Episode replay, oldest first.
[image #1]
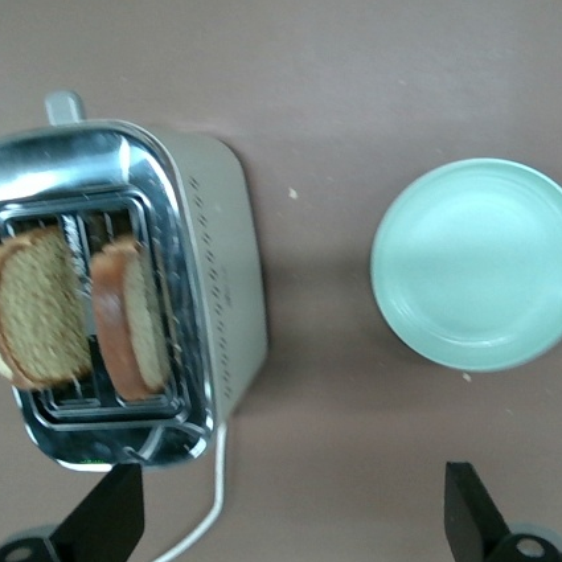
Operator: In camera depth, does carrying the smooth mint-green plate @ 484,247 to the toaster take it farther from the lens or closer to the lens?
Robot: closer
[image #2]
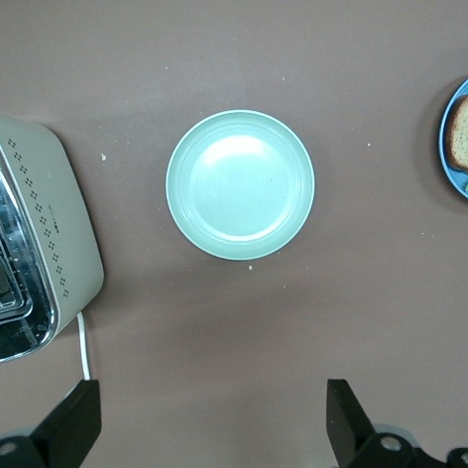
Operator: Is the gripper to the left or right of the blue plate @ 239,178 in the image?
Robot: left
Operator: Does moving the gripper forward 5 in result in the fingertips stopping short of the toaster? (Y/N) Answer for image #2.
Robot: Y
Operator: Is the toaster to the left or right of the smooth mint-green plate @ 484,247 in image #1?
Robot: left
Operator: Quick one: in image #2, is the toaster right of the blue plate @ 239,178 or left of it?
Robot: left
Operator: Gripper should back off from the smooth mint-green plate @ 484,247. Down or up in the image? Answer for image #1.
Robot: down
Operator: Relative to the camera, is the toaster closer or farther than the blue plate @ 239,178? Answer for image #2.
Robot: closer
